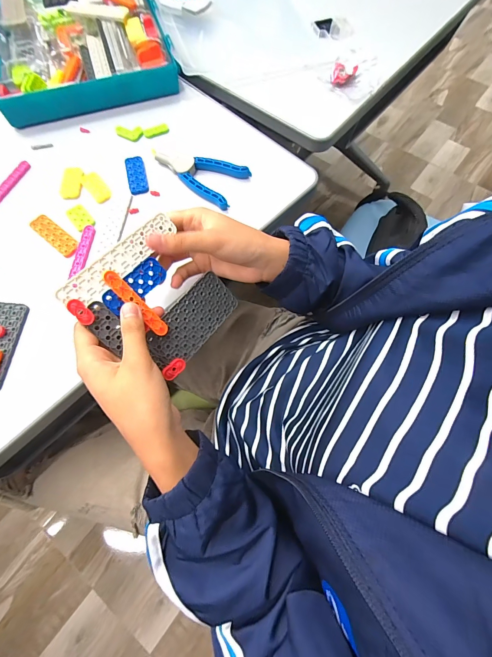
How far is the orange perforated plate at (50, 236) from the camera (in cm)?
39.1
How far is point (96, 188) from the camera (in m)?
0.42
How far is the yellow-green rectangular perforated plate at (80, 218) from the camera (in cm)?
40.0
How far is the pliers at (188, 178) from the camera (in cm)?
42.1
